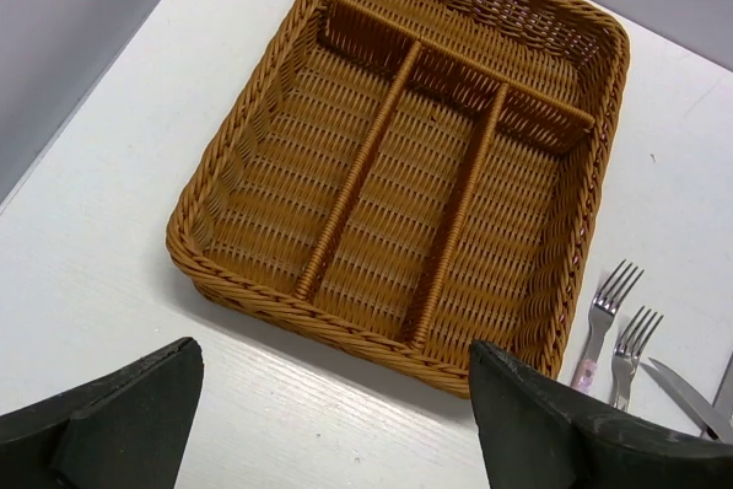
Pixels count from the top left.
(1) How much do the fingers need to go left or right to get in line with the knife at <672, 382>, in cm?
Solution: Right by 29.2cm
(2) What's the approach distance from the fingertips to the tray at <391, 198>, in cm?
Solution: 25.0cm
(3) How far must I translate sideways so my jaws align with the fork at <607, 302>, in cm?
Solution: Right by 23.8cm
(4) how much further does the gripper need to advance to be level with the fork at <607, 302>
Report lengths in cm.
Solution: 19.2cm
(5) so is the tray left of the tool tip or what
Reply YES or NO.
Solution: NO
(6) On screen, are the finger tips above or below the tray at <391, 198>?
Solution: Below
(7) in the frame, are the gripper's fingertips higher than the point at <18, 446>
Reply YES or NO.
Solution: YES
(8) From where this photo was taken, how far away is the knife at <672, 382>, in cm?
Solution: 42.7cm
